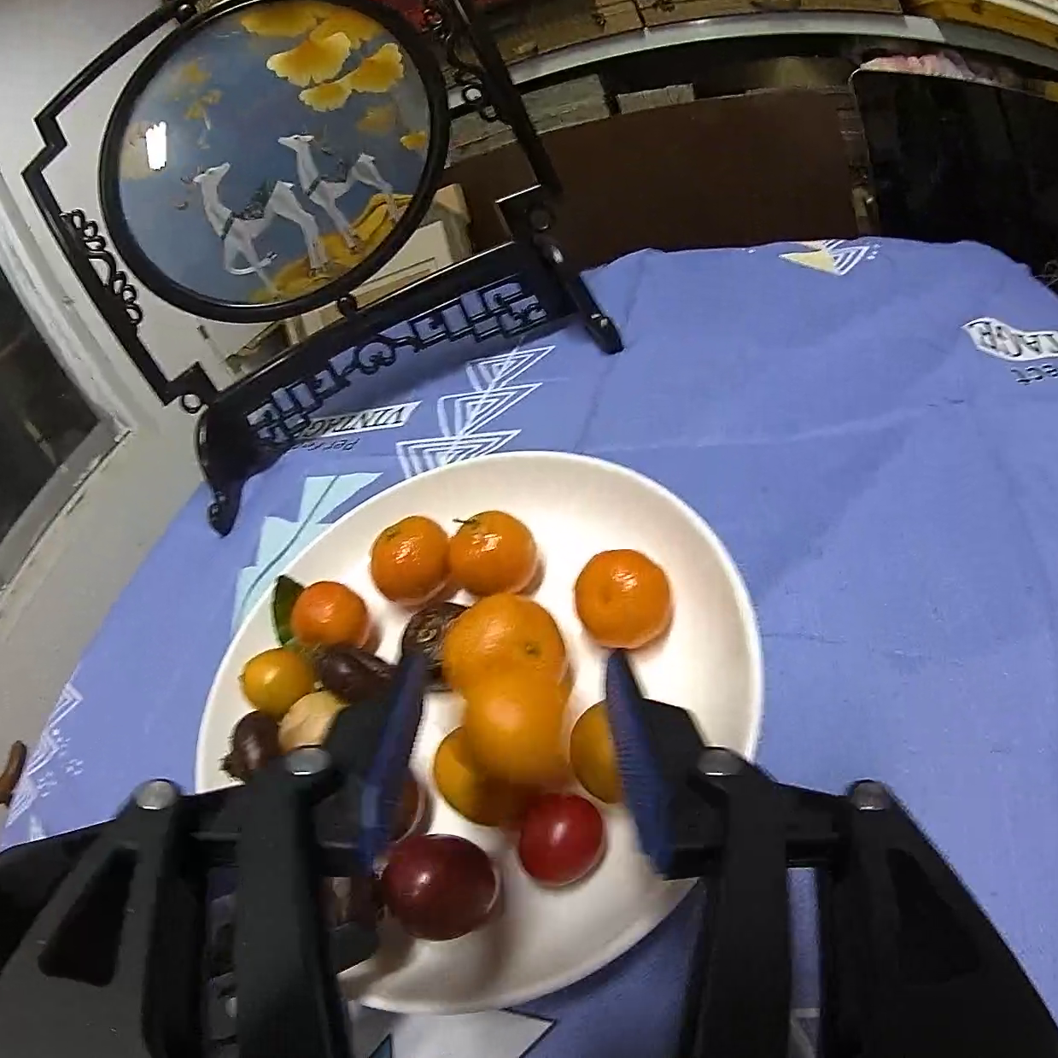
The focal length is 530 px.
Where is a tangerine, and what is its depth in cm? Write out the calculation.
Position in the image: (623, 601)
Edge pixels: (575, 599), (671, 599)
Size in pixels = 671 - 575 = 96 px
Actual size ~ 3.7 cm
Distance = focal length * actual size / size in pixels = 530 * 3.7 / 96 = 20.4 cm
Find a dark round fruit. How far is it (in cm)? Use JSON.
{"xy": [438, 882], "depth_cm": 13.3}
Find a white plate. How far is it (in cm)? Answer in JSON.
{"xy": [581, 505], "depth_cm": 25.0}
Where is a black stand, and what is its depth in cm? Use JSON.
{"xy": [519, 289], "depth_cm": 43.3}
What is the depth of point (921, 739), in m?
0.14
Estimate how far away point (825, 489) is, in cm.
23.0
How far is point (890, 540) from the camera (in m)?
0.20
